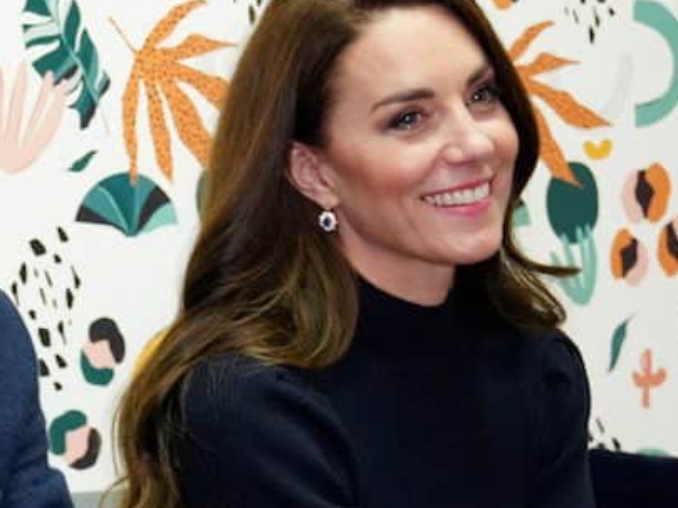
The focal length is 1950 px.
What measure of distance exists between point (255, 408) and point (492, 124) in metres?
0.50

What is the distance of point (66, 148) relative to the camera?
270 cm

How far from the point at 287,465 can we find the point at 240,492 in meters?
0.06

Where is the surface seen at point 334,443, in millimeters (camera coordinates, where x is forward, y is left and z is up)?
(2061, 4, -201)

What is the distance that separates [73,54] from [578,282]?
1132 millimetres

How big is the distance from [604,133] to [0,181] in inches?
49.7

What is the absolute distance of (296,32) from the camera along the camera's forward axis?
225cm

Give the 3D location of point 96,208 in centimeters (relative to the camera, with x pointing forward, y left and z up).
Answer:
(273, 34, 6)

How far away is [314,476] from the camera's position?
1994mm

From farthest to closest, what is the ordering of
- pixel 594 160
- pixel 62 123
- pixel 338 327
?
pixel 594 160
pixel 62 123
pixel 338 327

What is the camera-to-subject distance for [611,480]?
2.65 metres

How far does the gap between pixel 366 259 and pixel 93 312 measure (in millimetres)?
606

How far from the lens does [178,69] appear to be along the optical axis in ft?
9.29

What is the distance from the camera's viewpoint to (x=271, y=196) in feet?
7.29

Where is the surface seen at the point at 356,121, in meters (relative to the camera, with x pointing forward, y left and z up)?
(2.23, -0.02, 0.15)

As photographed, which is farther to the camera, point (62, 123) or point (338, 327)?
point (62, 123)

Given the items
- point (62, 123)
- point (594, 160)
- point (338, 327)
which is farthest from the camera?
point (594, 160)

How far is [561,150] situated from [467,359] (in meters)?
1.21

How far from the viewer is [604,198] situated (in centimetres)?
347

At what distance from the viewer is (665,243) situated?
3578 millimetres

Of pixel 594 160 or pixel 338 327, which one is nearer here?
pixel 338 327

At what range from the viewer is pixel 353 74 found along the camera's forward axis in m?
2.23

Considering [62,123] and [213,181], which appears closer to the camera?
[213,181]
